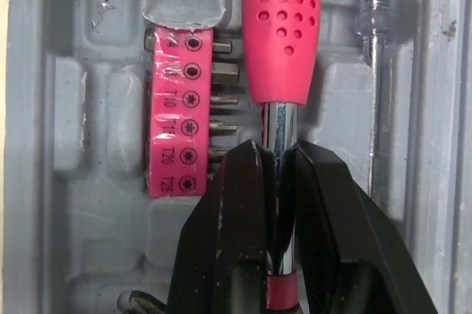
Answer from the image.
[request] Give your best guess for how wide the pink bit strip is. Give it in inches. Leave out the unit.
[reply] 0.6
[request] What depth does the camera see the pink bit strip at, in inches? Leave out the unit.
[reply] 3.7
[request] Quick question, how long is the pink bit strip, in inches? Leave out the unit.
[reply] 1.8
